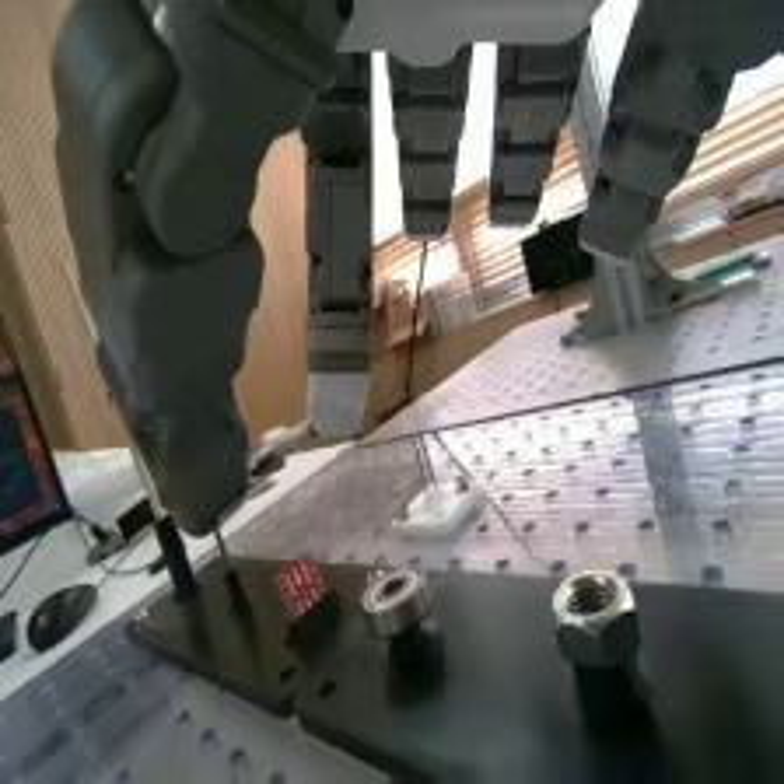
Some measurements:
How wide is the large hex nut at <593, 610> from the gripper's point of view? 1.7 centimetres
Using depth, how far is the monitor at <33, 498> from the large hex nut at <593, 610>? 97.7 centimetres
